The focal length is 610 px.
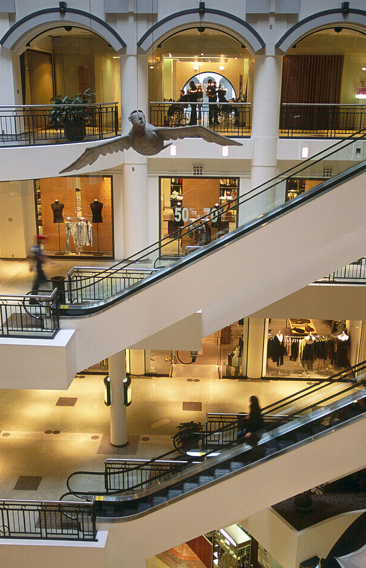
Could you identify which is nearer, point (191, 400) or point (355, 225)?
point (355, 225)

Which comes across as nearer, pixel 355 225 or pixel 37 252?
pixel 355 225

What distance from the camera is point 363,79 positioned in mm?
17982

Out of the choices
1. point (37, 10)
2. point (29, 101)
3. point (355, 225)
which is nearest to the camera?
point (355, 225)

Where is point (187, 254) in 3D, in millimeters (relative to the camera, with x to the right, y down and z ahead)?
(74, -484, 10133)

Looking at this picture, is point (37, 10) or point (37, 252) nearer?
point (37, 252)

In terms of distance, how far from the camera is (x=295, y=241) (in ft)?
30.4

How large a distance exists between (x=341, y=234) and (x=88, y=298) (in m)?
4.33

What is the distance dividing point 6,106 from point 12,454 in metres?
7.26

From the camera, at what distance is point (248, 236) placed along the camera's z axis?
939 centimetres

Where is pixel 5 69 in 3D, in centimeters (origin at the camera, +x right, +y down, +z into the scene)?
(-418, -503, 1452)

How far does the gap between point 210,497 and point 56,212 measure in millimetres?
9645

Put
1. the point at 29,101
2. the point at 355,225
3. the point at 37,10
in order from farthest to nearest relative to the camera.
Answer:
the point at 29,101 > the point at 37,10 > the point at 355,225

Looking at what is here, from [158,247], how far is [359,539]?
19.5 ft

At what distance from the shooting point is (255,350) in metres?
17.0

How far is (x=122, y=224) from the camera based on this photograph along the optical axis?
651 inches

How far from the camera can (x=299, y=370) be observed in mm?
17375

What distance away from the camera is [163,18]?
45.7 feet

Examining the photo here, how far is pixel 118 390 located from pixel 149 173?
557 centimetres

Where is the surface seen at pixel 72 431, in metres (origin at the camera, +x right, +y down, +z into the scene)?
(-2.58, 3.45, 14.25)

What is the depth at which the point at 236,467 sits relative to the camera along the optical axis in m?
9.85

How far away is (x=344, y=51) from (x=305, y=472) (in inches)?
515

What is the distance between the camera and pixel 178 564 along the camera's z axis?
42.6 ft
